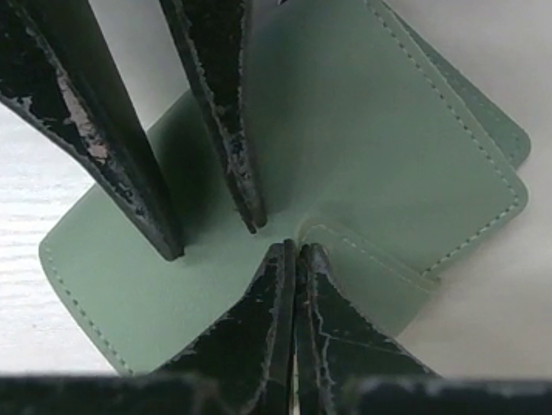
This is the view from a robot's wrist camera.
### Quick one: depth of the point at (44, 104)? In cm, please. No need to be exact.
Around 11 centimetres.

### Please tell me the depth of the point at (133, 240) as seen from the camera. In cm, please. No need to be exact.
Around 16 centimetres.

### distance from camera to the point at (240, 50)? In cm, please. No need to be exact.
Around 11 centimetres.

